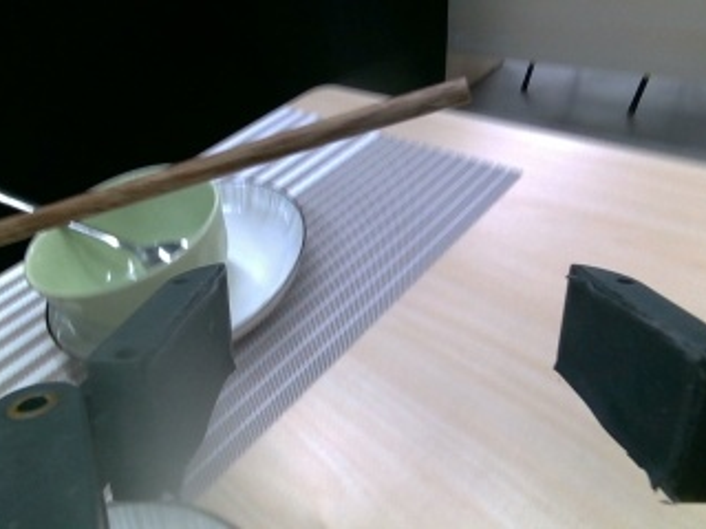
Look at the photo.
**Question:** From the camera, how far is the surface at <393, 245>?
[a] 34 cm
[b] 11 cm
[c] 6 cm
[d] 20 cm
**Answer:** [a]

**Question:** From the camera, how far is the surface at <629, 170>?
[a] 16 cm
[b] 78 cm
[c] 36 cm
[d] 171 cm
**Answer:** [c]

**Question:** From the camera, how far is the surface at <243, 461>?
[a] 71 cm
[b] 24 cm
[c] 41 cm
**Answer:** [b]

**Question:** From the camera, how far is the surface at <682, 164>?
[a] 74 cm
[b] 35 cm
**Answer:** [b]

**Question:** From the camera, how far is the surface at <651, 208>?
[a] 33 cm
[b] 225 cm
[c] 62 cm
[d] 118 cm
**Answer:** [a]

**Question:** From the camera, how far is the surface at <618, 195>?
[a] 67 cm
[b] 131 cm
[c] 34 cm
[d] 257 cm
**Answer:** [c]

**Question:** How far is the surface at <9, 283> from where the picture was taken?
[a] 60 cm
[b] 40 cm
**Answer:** [b]

